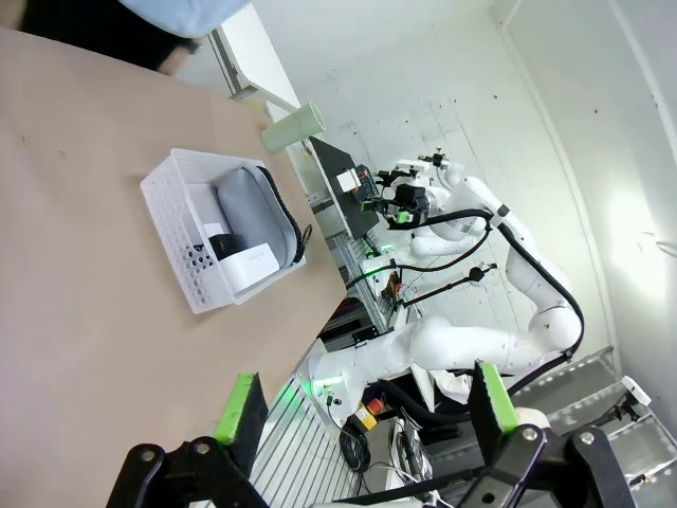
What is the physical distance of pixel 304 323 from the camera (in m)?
0.786

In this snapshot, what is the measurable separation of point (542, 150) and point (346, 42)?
197.4 centimetres

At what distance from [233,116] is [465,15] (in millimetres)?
3162

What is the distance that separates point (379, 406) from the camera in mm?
1111

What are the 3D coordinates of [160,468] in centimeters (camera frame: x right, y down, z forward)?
(-5.4, 6.3, 9.5)

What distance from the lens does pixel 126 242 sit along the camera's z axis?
40.8cm

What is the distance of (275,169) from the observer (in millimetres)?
981

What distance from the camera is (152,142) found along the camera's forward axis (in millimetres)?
521

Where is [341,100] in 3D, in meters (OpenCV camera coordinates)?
(0.026, -1.477, 3.348)

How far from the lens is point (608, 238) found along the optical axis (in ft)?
8.921

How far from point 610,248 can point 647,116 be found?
1346 millimetres

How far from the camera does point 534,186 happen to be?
3.090 metres

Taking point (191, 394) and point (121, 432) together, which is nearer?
point (121, 432)

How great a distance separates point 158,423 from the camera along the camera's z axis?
13.65 inches

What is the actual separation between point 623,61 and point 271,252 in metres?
2.541

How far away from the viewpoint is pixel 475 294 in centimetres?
337.5

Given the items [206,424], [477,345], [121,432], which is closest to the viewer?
[121,432]

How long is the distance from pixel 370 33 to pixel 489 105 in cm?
122.2

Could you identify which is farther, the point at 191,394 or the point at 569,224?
the point at 569,224

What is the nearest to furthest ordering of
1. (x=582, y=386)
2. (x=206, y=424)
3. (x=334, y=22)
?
(x=206, y=424), (x=334, y=22), (x=582, y=386)

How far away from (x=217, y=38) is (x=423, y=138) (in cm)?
254.7

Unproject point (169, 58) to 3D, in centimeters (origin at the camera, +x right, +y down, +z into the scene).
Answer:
(-35.2, -41.9, 67.1)

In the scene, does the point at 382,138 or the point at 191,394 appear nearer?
the point at 191,394
